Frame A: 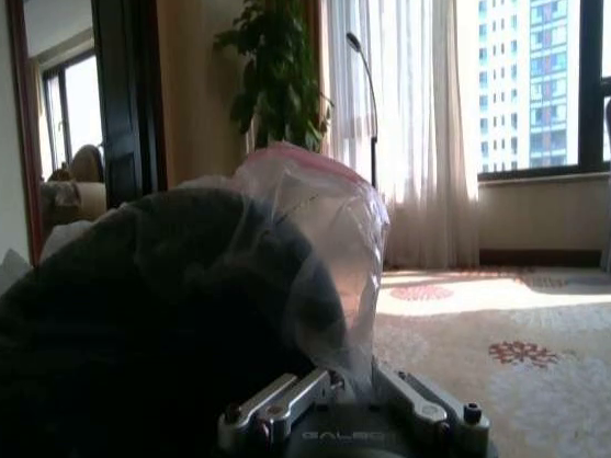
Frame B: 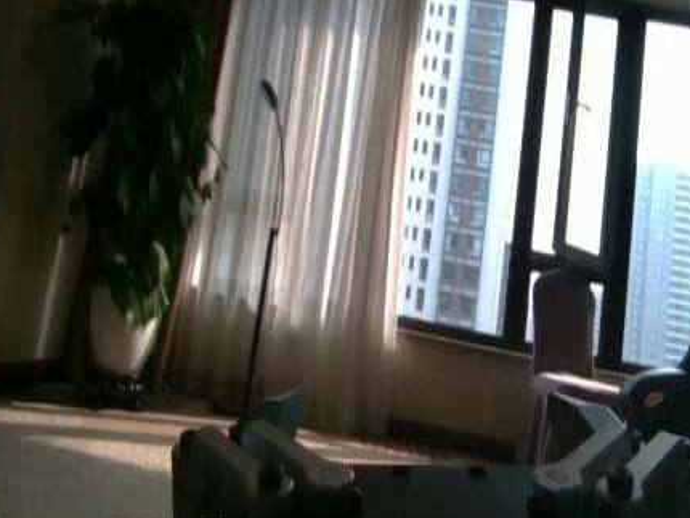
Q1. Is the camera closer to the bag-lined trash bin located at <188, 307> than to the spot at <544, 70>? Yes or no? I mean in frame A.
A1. yes

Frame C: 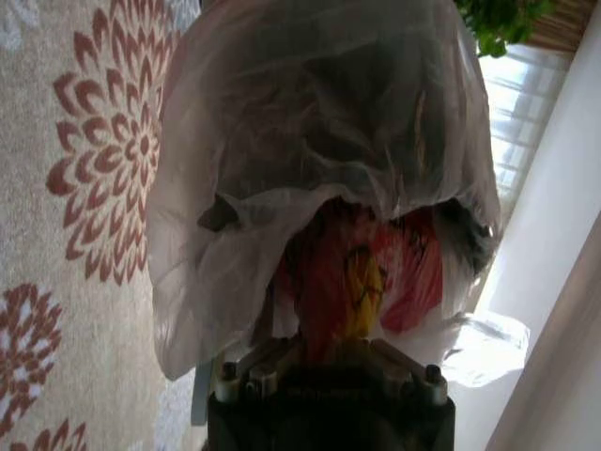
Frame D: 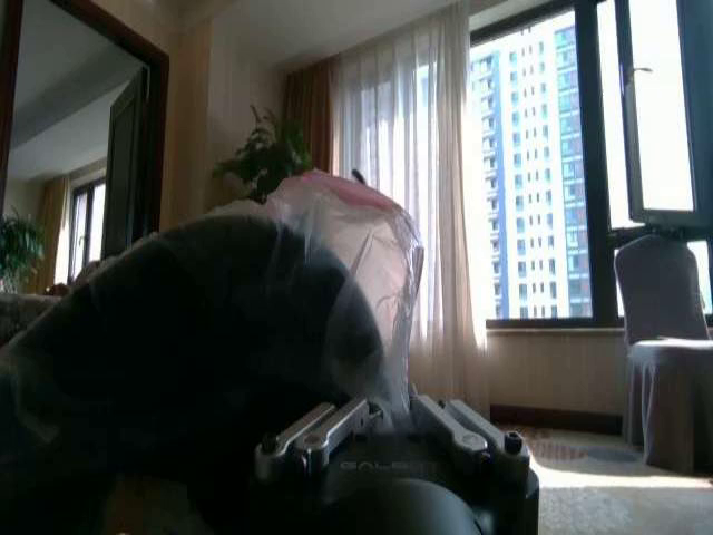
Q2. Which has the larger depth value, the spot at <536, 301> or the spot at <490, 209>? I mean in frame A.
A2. the spot at <490, 209>

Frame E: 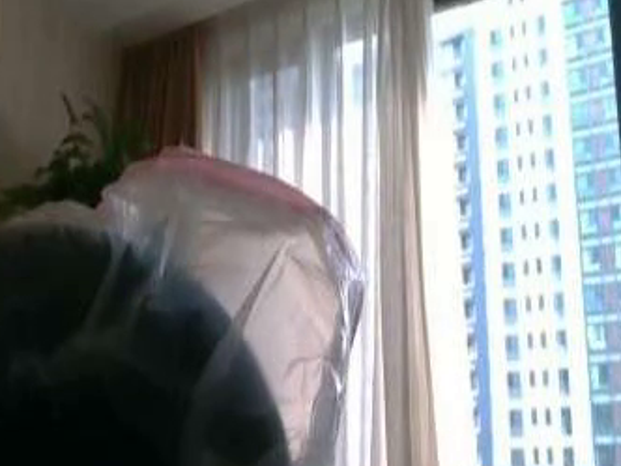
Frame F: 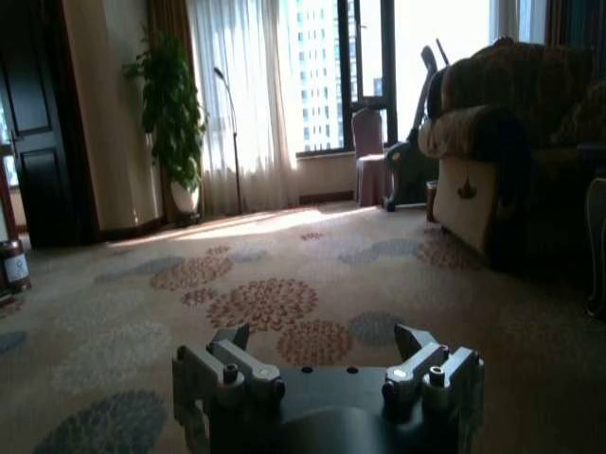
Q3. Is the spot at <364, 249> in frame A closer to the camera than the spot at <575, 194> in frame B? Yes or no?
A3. yes

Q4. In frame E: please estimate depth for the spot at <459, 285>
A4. 2.79 m

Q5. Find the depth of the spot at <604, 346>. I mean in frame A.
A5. 1.16 m

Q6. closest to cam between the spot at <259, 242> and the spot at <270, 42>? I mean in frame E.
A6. the spot at <259, 242>

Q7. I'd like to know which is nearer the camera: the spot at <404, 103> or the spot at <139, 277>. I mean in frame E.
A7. the spot at <139, 277>

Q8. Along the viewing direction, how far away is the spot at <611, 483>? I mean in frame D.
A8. 1.46 m

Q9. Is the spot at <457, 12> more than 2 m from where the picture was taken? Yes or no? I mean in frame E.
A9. yes

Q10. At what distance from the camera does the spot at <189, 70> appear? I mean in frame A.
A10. 2.76 m

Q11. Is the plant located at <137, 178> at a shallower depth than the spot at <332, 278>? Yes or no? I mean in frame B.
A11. yes

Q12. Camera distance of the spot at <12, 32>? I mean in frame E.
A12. 2.74 m

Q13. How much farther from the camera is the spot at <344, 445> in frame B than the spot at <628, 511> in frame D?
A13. 1.47 m

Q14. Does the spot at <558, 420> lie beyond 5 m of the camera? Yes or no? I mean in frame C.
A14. no

